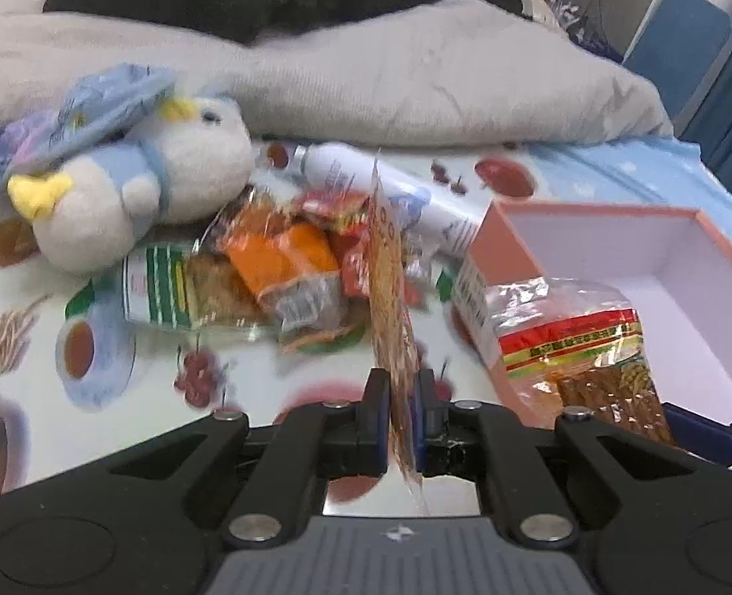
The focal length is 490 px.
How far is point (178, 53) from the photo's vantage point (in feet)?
1.73

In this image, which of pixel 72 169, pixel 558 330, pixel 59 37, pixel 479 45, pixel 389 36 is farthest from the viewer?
pixel 479 45

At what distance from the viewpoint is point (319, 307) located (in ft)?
1.28

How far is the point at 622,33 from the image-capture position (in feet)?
5.59

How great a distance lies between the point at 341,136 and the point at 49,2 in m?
0.57

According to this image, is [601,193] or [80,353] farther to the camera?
[601,193]

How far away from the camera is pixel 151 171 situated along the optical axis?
37.2cm

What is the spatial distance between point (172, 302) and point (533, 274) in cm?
28.0

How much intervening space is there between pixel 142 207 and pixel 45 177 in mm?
90

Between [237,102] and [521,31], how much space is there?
2.114 feet

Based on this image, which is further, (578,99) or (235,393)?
(578,99)

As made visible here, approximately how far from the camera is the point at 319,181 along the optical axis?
50.5 cm

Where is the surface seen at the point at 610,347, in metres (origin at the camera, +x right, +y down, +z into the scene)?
(0.123, 0.027, 0.228)

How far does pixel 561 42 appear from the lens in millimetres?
855

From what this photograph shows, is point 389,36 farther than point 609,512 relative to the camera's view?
Yes

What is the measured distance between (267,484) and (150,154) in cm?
37.8

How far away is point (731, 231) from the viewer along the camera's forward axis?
76.3cm

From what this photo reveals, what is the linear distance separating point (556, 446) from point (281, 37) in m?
0.67

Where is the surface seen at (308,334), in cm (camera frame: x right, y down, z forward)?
(-4.5, 2.9, 38.7)

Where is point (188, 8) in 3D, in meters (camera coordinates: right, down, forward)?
(-0.257, -0.395, 0.572)

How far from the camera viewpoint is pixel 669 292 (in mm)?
572

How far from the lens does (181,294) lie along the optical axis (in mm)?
381

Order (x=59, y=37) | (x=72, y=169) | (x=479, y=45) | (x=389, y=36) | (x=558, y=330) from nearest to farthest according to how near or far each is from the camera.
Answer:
1. (x=558, y=330)
2. (x=72, y=169)
3. (x=59, y=37)
4. (x=389, y=36)
5. (x=479, y=45)
